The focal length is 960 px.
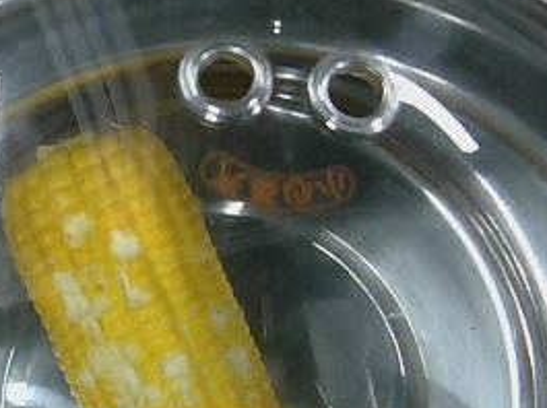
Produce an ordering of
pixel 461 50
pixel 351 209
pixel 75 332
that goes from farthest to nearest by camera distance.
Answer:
1. pixel 351 209
2. pixel 75 332
3. pixel 461 50

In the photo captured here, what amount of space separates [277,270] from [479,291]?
0.185 ft

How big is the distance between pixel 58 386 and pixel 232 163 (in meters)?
0.085

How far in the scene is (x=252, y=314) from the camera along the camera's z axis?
11.13 inches

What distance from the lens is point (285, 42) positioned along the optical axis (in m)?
0.209

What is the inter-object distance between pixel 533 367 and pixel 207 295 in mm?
89

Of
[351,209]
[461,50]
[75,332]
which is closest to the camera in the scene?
[461,50]

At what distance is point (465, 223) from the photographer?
0.253 m

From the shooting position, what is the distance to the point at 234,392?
0.239m

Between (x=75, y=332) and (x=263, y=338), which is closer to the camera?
(x=75, y=332)

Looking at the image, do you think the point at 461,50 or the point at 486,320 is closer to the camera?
the point at 461,50

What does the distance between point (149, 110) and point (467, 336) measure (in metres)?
0.112

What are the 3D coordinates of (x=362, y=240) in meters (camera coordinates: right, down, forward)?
(0.024, 0.010, 0.271)

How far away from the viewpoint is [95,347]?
0.761ft

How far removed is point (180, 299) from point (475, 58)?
3.45 inches

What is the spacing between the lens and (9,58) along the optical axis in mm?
195

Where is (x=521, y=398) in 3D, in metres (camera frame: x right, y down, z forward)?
(0.066, 0.053, 0.265)

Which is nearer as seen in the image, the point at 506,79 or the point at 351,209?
the point at 506,79

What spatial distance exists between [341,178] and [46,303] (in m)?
0.082

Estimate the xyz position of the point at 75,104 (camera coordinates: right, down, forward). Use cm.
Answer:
(-4.4, -2.2, 21.3)

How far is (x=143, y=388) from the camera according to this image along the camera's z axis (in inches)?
9.11

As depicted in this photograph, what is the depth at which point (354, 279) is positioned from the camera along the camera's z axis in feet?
0.915

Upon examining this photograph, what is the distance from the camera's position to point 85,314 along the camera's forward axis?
0.756 feet
